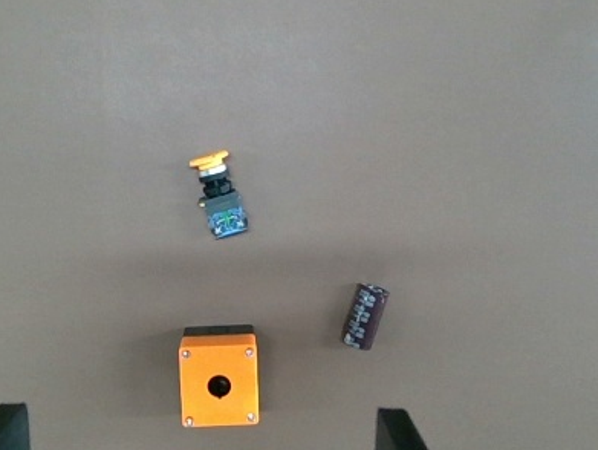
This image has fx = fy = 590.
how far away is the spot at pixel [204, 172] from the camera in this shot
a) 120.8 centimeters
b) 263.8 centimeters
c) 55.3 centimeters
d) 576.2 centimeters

c)

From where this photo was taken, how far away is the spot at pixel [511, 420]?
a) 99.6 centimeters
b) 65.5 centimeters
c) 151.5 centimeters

b)

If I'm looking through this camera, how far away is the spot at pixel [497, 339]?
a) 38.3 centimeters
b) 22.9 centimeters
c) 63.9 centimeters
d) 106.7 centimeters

c)

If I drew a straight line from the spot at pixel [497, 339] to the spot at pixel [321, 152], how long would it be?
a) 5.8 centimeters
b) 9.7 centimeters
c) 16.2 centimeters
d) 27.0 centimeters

d)

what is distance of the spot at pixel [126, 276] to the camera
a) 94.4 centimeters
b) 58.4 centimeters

b)

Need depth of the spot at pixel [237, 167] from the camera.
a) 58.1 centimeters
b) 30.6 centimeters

a)

